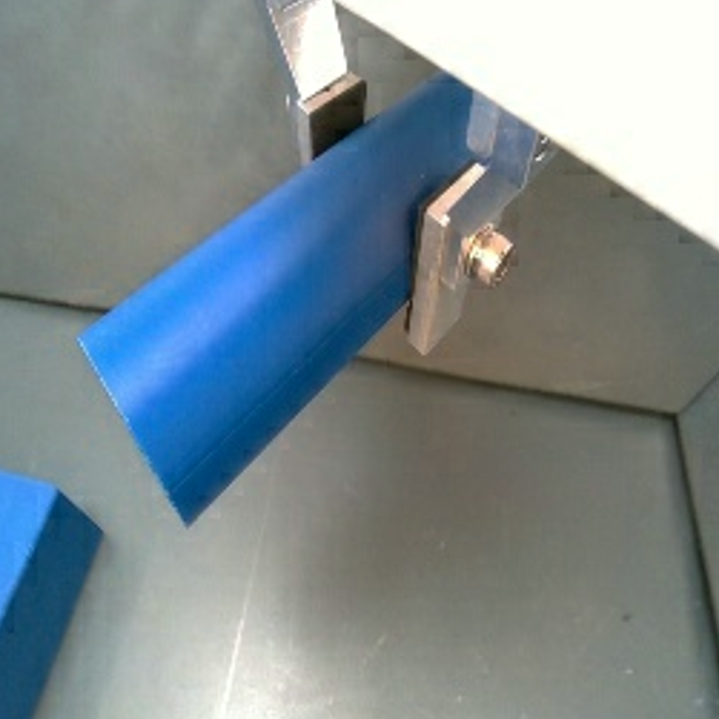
Measured in 3D, the distance from the spot at (18, 305) to the spot at (250, 474) is 22.4 cm.
The spot at (179, 116) appears at a camera distance of 29.7 cm.
The spot at (250, 474) lies at roughly 28.1 cm from the camera.
The actual distance between the spot at (534, 287) and the spot at (348, 138) is close to 18.6 cm.
A string stretched from the spot at (683, 537) to the spot at (428, 600) would measure 15.4 cm.
In the depth comparison of the spot at (683, 537) and the spot at (348, 138), the closer one is the spot at (348, 138).
The camera is separated from the spot at (534, 287) by 28.6 cm.
Out of the spot at (18, 305) and the spot at (428, 600), the one further from the camera is the spot at (18, 305).
